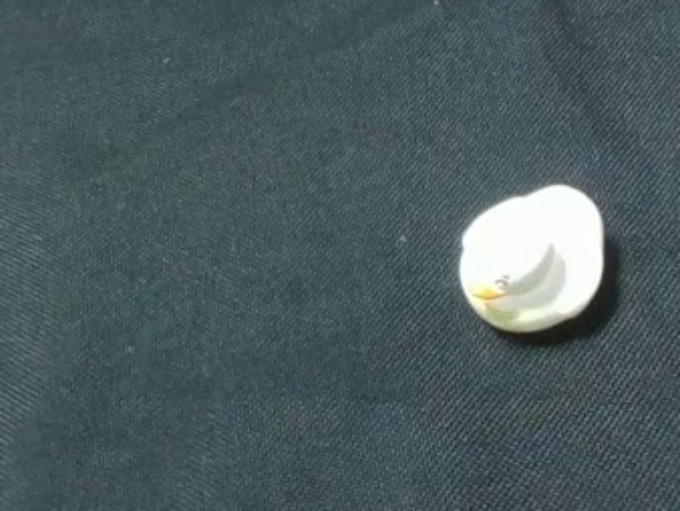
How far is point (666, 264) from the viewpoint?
40.0 centimetres

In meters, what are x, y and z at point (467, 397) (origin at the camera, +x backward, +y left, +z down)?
(-0.387, -0.040, 0.045)

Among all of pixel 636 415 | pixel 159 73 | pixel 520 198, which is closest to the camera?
pixel 636 415

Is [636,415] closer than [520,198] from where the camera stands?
Yes

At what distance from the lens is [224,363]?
409mm

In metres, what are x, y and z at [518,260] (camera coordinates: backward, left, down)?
(-0.370, -0.054, 0.002)

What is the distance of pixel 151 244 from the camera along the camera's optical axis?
440 mm

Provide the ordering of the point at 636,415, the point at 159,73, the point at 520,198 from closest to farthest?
the point at 636,415 < the point at 520,198 < the point at 159,73

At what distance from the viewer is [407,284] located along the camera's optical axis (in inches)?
16.24

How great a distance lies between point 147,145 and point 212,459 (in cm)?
13.3

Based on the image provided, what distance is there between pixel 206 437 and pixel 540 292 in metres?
0.117

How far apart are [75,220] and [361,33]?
0.430 feet

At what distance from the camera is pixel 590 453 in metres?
0.372

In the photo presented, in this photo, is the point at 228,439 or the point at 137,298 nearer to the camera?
the point at 228,439

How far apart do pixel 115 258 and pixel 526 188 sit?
148 millimetres

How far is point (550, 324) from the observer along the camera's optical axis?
0.386 meters

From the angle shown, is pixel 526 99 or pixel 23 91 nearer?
pixel 526 99

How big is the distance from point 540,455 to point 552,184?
0.328 feet

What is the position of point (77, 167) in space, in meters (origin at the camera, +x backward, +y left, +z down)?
(-0.463, 0.100, -0.033)

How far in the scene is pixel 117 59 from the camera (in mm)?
489

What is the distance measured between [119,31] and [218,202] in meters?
0.100

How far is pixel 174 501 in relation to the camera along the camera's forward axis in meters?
0.386

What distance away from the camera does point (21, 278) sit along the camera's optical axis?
1.445 feet
